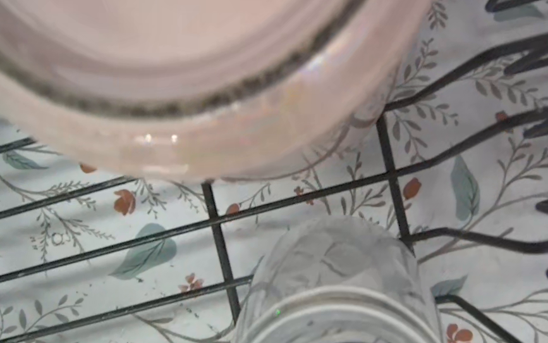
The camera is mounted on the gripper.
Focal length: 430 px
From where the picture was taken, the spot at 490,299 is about 18.2 cm away.
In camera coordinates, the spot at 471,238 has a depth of 18.4 cm.
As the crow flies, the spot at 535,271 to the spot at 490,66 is 8.9 cm.
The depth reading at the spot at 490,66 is 18.5 cm.
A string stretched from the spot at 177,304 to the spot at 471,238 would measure 14.0 cm.
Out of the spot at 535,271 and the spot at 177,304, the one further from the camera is the spot at 177,304.
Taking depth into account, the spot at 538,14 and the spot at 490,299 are 12.4 cm apart.
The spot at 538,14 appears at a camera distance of 18.2 cm.
